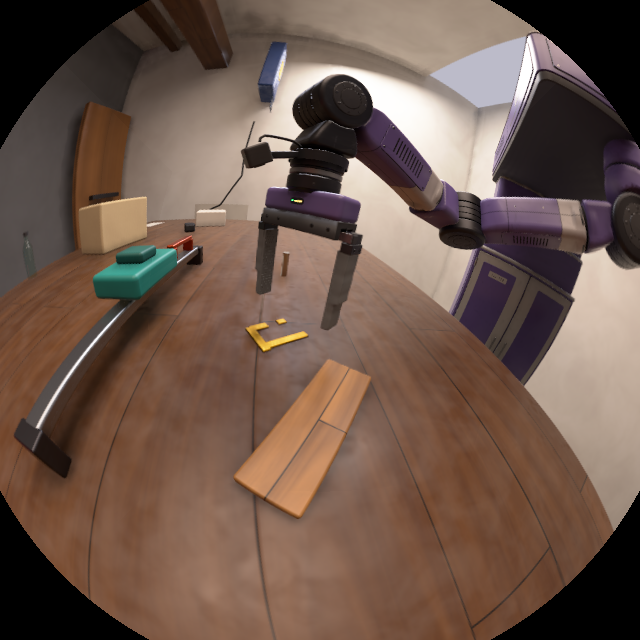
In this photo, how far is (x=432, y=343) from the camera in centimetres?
37.1

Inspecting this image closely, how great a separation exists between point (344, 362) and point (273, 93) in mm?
1992

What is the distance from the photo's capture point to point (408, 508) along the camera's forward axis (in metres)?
0.125

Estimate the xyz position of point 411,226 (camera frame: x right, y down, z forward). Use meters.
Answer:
(0.957, -0.978, 2.006)

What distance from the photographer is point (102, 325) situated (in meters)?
0.170

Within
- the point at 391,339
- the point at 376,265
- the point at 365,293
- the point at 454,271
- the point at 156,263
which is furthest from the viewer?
the point at 454,271

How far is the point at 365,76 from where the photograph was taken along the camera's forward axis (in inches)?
42.61

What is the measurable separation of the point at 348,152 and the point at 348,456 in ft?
0.999

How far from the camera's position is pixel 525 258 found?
0.530 m

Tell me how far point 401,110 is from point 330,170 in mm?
2319

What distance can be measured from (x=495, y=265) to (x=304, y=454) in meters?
0.861

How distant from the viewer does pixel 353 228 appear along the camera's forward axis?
22.9 cm

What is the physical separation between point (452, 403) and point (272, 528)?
25.7cm

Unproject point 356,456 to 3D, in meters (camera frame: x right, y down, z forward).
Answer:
(0.033, 0.125, 0.171)

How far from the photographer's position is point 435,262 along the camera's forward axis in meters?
2.278

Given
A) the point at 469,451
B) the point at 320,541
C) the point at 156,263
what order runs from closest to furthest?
the point at 320,541
the point at 469,451
the point at 156,263

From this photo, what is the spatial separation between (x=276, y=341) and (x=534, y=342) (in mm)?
968

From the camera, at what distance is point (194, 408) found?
0.179 metres

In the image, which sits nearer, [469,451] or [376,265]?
[469,451]

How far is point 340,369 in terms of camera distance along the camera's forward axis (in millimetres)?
256

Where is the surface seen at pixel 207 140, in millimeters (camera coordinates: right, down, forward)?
(-966, -1542, 1249)

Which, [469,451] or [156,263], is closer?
[469,451]

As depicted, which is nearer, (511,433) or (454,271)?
(511,433)
